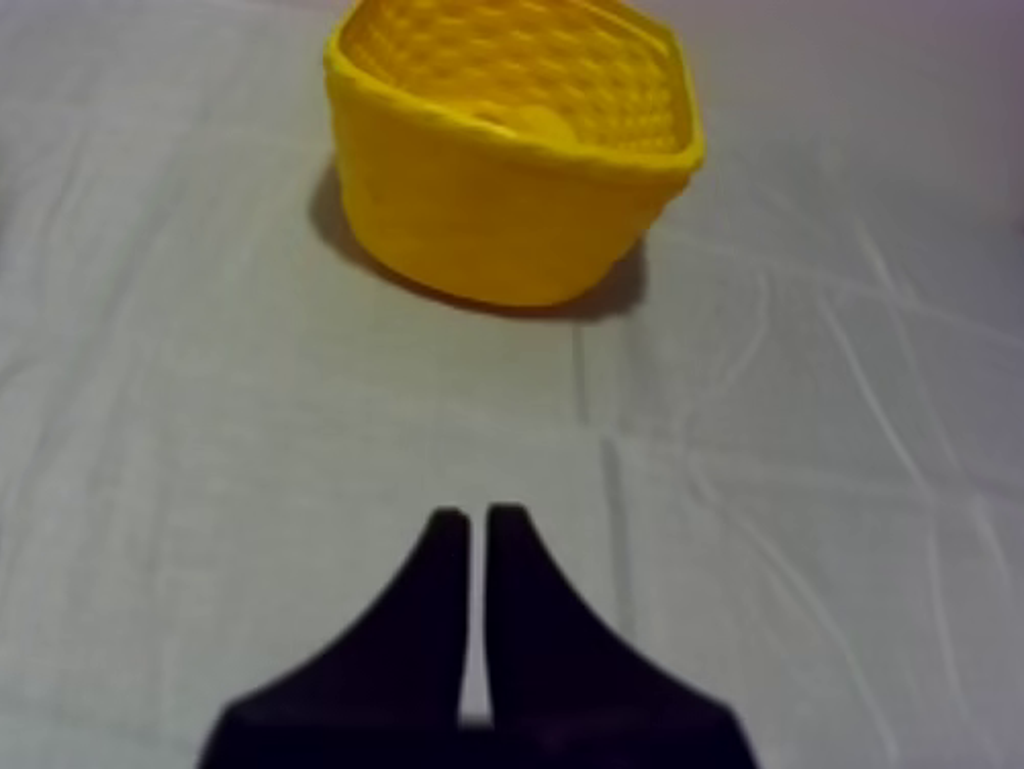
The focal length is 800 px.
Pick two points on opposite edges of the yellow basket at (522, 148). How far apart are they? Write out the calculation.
Physical span ≈ 16.3 cm
Edges: (338, 153), (702, 153)
Apparent span = 702 - 338 = 364 px
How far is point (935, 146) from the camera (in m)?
0.67
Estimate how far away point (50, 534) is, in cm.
25.1
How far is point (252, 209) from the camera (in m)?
0.40
